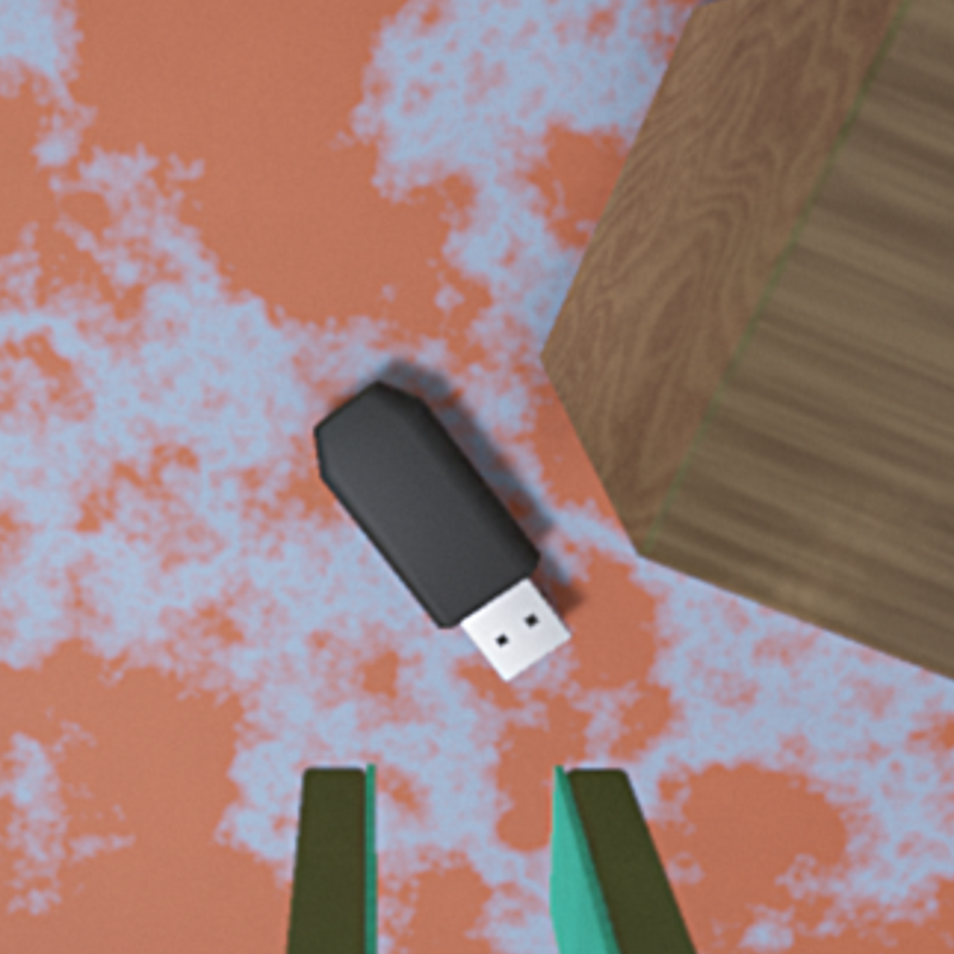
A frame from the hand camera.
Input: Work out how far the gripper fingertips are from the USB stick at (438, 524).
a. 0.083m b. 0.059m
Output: b. 0.059m
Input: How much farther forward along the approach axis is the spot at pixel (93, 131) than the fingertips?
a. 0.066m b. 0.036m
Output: a. 0.066m
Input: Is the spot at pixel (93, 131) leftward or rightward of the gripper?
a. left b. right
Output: a. left
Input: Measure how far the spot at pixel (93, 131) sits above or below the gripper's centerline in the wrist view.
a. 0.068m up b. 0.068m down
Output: a. 0.068m up
